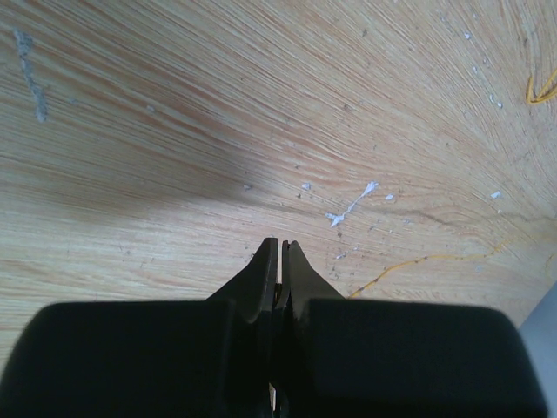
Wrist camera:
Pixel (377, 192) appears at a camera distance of 22 cm.
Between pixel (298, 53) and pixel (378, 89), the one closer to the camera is pixel (298, 53).
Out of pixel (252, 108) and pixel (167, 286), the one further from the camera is pixel (167, 286).
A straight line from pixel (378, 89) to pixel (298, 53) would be 5 cm long.
